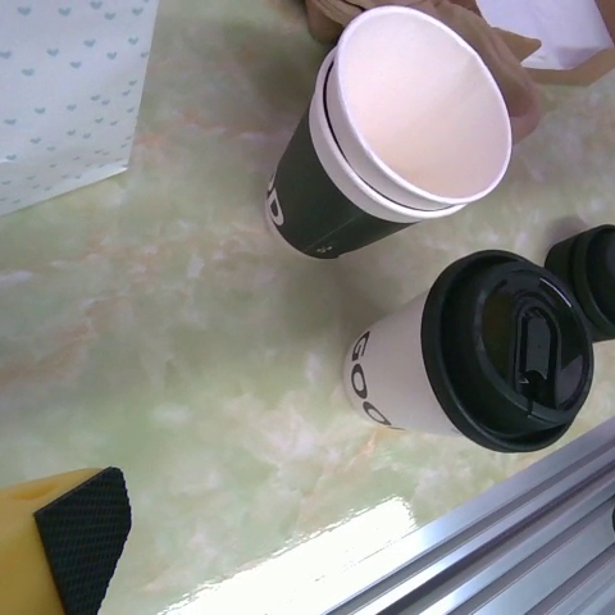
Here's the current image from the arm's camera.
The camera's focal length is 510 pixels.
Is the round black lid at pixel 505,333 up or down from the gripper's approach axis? down
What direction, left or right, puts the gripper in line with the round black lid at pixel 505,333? right
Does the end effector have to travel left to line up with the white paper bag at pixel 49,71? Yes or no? yes
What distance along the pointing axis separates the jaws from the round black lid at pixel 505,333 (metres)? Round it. ~0.10 m
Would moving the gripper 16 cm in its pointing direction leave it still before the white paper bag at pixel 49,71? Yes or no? no
